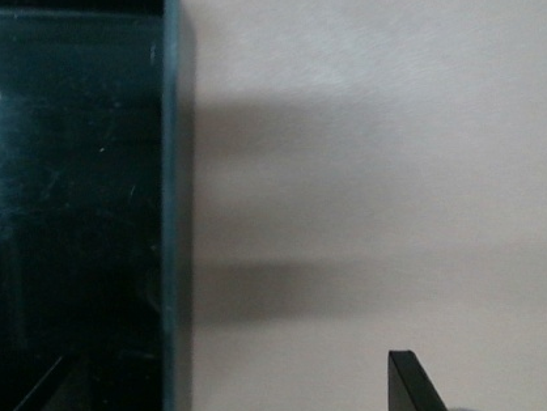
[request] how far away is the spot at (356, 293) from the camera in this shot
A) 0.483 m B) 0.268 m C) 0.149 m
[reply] B
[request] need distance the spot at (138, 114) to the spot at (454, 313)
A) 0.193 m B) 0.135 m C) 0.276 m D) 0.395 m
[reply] A
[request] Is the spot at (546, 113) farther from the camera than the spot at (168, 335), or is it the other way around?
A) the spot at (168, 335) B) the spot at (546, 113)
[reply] B
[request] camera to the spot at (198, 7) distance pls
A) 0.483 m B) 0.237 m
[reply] B
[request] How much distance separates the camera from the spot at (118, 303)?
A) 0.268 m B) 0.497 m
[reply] A
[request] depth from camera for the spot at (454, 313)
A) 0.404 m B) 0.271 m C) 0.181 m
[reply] B
